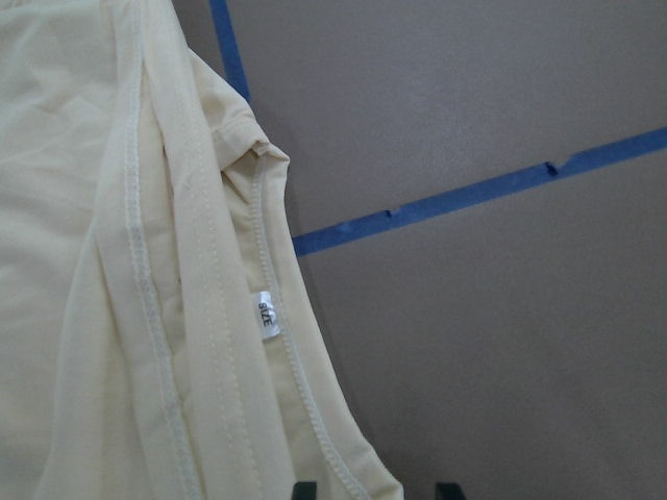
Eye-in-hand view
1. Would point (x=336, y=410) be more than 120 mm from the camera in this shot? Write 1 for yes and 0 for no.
1
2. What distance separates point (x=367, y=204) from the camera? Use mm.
221
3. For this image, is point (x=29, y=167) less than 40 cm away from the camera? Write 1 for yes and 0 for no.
1
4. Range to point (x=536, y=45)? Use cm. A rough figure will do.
24
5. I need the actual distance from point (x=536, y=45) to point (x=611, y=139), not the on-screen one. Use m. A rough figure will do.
0.06
